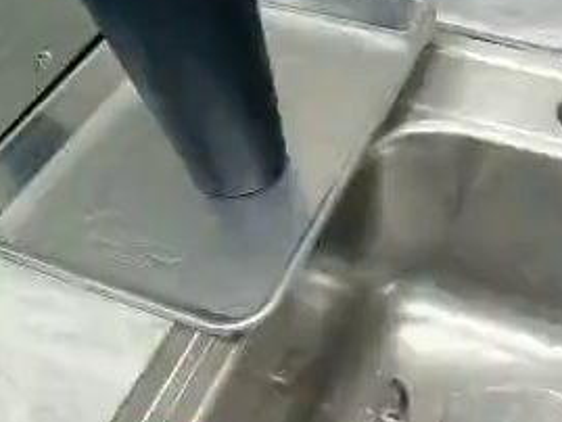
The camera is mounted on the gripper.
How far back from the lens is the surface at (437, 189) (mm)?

406 mm

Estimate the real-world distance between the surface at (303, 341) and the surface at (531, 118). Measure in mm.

239 mm

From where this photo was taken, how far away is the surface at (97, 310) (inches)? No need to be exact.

13 in

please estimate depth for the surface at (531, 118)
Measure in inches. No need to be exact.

14 in

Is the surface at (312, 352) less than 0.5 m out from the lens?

yes

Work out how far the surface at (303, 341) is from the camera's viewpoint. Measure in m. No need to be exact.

0.36 m

